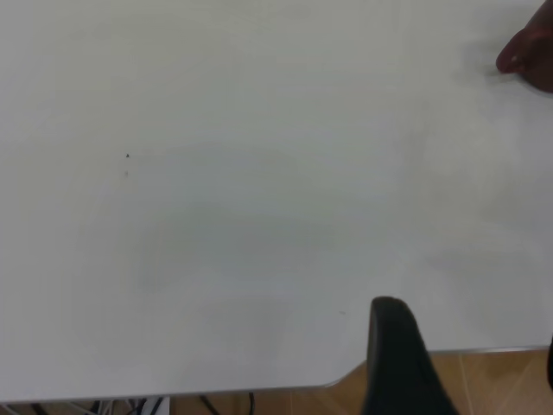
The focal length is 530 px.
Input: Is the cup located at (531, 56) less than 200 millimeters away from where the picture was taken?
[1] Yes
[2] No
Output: 2
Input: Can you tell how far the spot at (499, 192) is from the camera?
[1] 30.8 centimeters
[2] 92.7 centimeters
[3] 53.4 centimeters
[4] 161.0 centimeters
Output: 3
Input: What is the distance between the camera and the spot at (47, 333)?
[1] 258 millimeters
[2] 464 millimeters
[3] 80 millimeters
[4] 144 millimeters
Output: 2
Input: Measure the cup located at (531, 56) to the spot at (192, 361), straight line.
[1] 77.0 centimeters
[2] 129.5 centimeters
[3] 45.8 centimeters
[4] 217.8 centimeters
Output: 3
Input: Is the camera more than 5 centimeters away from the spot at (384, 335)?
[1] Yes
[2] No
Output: 1
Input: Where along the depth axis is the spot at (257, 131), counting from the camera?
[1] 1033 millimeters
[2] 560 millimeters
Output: 2
